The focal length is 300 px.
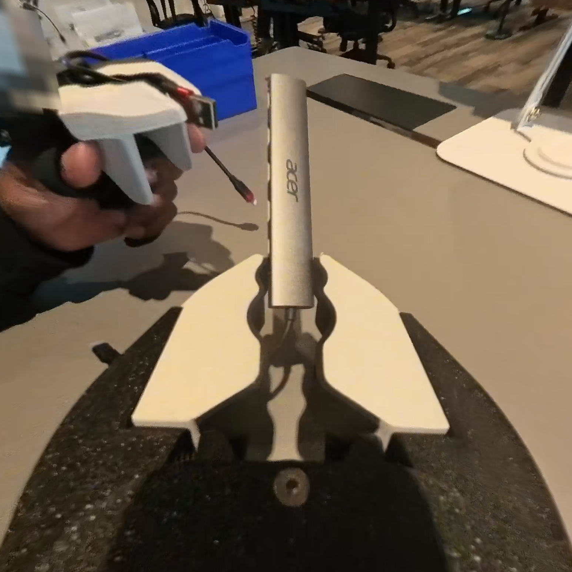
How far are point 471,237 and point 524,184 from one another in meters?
0.096

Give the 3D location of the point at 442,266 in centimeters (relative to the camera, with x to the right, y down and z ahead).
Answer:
(12.9, -1.7, 24.4)

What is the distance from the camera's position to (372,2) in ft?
6.586

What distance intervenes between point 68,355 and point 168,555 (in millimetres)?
251

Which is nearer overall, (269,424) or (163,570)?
(163,570)

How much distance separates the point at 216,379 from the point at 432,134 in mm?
430

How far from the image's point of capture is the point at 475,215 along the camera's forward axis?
0.276 m

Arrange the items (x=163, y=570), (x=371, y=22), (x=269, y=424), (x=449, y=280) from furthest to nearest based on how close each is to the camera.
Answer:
(x=371, y=22), (x=449, y=280), (x=269, y=424), (x=163, y=570)

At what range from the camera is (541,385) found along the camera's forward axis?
7.05 inches

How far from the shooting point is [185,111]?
0.452ft

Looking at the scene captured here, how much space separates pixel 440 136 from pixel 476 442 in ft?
1.361

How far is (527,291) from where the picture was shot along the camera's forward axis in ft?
0.718

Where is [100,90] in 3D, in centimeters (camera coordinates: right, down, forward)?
(-8.6, -9.1, 13.7)

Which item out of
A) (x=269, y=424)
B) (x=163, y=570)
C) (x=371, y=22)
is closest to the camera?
(x=163, y=570)

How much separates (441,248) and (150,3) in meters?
4.410

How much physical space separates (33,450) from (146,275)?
0.485ft

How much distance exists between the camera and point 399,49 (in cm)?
311.8

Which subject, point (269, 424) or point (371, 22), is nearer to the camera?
point (269, 424)

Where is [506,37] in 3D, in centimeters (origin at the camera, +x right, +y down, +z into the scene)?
(223.4, -251.7, 291.4)

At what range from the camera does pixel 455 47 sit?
2926 millimetres

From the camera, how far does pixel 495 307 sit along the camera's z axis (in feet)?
0.705

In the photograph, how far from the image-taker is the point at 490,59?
8.520 feet

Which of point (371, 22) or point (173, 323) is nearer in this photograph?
point (173, 323)
